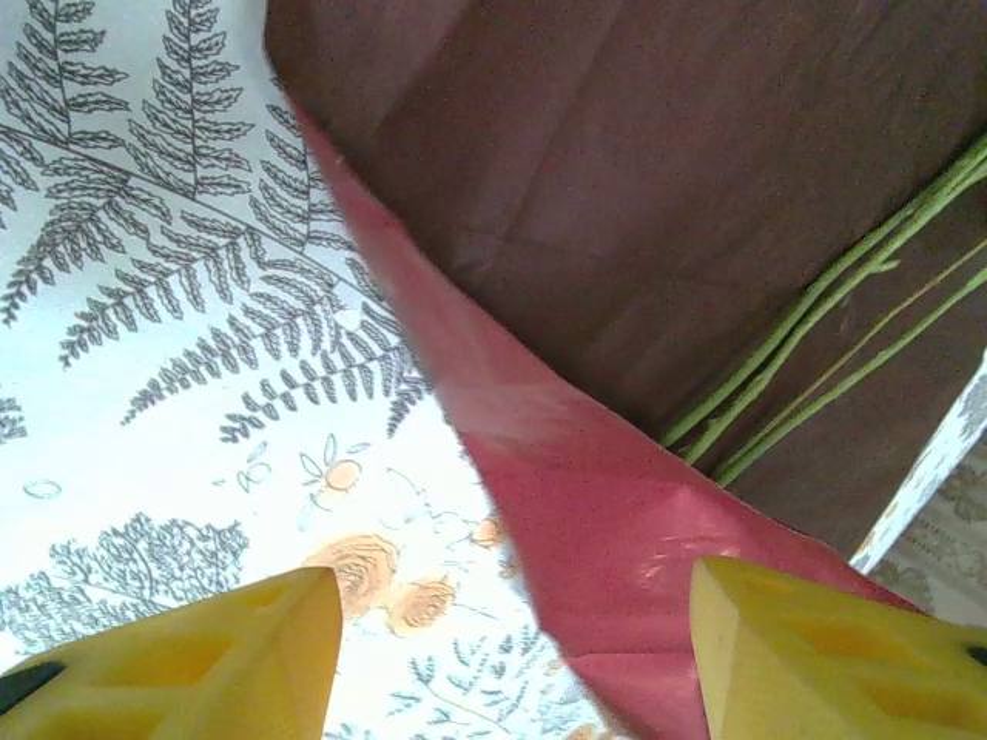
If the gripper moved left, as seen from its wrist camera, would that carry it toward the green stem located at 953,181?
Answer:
no
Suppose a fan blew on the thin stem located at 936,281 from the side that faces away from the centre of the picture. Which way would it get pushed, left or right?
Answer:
left
